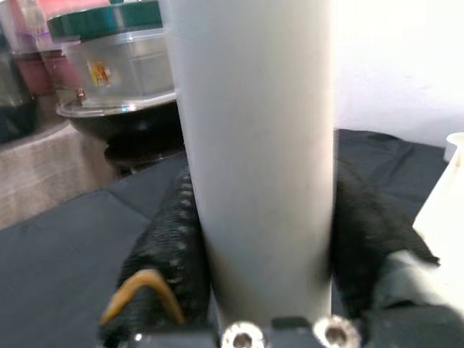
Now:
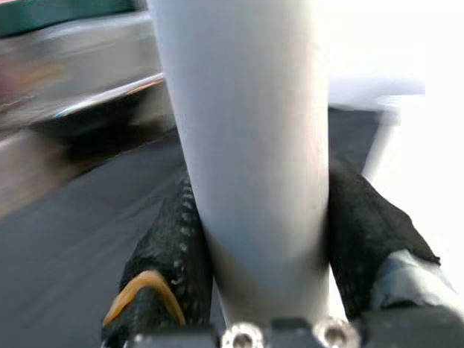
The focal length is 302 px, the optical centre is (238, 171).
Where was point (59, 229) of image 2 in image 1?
[95, 256]
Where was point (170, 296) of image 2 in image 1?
on the gripper
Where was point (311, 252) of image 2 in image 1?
on the gripper
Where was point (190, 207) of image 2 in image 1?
on the gripper
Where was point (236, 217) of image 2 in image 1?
moved
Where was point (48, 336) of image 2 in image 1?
out of view
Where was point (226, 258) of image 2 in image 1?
on the gripper
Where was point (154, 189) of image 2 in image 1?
hidden
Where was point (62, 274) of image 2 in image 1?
[91, 305]
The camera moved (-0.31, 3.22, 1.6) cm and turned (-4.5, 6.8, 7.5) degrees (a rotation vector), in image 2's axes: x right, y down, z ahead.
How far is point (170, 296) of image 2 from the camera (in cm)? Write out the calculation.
In image 1: it moves with the camera, so can't triangulate
Estimated depth: about 5.7 cm
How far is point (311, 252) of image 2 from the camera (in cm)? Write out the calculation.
In image 1: it moves with the camera, so can't triangulate
Estimated depth: about 7.2 cm
